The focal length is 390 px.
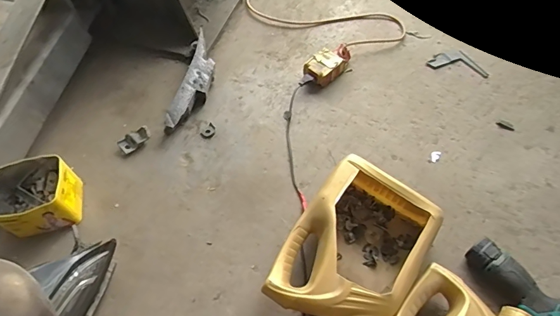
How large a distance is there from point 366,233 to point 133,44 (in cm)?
78.0

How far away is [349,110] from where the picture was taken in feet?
3.035

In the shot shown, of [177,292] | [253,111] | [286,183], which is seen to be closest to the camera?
[177,292]

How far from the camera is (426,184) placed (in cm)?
81.3

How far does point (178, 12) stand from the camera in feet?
3.326

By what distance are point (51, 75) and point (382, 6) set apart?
89.4 centimetres

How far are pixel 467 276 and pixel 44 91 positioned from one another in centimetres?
95.2

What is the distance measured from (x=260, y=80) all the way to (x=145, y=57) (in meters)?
0.316

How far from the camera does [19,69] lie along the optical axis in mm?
845

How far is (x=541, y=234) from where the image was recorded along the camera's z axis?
0.751 m

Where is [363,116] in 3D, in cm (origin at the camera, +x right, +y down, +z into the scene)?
(19.6, -9.7, 91.5)

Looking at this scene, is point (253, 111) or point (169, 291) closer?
point (169, 291)

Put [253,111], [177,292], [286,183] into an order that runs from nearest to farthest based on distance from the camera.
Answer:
[177,292]
[286,183]
[253,111]

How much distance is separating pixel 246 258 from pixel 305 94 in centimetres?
42.9

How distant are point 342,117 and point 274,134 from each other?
0.543 feet

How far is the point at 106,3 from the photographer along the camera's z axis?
112.1 cm

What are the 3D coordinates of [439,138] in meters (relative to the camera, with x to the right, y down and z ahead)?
(0.355, -0.044, 0.876)

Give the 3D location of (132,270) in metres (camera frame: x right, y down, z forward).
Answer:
(-0.274, 0.209, 0.731)

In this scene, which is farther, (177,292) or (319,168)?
(319,168)

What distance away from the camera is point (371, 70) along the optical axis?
3.272ft

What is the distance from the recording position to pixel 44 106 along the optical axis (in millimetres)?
887

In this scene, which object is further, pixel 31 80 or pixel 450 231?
pixel 31 80

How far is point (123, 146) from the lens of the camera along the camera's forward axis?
876 mm
